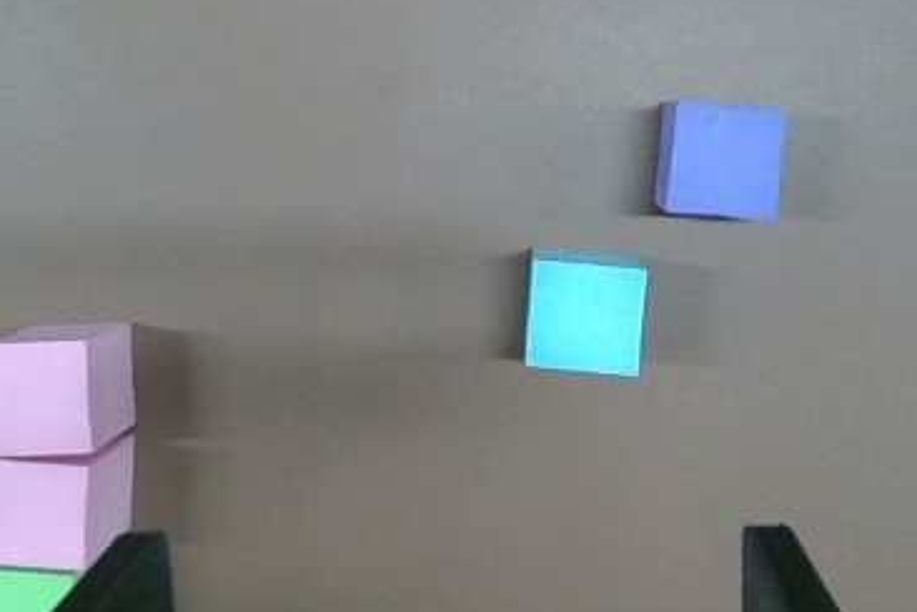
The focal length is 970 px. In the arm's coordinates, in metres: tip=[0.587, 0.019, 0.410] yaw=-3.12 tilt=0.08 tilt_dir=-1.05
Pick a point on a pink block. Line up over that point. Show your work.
Pink block: at (58, 379)
Spot straight below the gripper: (526, 258)
Error right in the picture ~ -0.253 m
Error up in the picture ~ -0.056 m
Picture right, in the arm's axes = (cos(yaw), sin(yaw)) = (cos(-3.12), sin(-3.12)) = (-1.000, -0.022)
Picture up, in the arm's axes = (-sin(yaw), cos(yaw)) = (0.022, -1.000)
Move = error right * picture right + error up * picture up = -0.253 * (-1.000, -0.022) + (-0.056) * (0.022, -1.000) = (0.252, 0.062) m
Target = tip + move = (0.587, 0.019) + (0.252, 0.062) = (0.839, 0.081) m
Length of the move = sqrt(0.252**2 + 0.062**2) = 0.260 m
Lined up before moving (within 0.02 m)? 0.260 >= 0.02, so no
